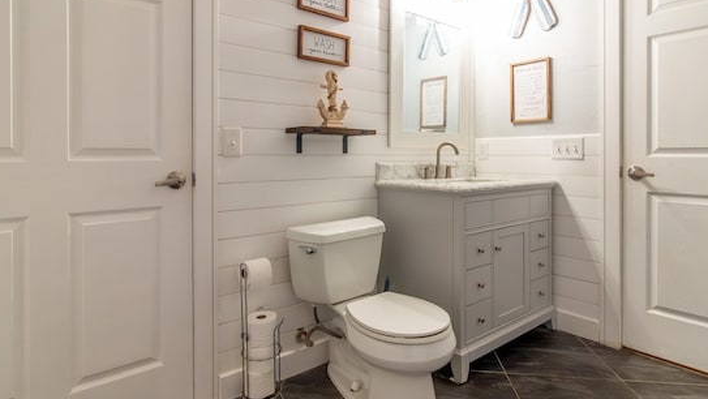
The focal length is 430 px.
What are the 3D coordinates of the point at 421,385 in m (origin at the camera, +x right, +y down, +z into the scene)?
(0.25, 0.69, 1.61)

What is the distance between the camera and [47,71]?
1.37 m

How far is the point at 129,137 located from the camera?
154 cm

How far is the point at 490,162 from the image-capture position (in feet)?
9.33

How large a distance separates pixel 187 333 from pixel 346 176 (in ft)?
3.38

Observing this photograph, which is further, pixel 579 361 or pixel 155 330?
pixel 579 361

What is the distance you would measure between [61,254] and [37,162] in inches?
12.2

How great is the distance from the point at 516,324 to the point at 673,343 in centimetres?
72

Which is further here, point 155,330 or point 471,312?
point 471,312

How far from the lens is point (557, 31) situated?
251cm

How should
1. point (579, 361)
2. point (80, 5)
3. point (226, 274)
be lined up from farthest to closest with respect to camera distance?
1. point (579, 361)
2. point (226, 274)
3. point (80, 5)

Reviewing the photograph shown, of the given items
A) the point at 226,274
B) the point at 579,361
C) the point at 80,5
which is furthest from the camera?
the point at 579,361

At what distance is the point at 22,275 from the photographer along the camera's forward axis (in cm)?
135

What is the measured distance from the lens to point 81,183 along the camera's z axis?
4.73 feet

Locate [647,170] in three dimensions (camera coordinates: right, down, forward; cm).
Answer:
(146, -15, 221)

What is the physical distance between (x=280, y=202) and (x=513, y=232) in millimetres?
1180

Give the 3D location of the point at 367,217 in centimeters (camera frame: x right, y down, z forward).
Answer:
(7, 9, 223)

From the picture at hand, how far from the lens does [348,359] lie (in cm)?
189

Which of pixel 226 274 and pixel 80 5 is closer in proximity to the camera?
pixel 80 5

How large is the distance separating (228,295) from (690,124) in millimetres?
2229

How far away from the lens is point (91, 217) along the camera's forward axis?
147 cm

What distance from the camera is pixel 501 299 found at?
7.08ft

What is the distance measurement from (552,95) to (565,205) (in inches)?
25.0
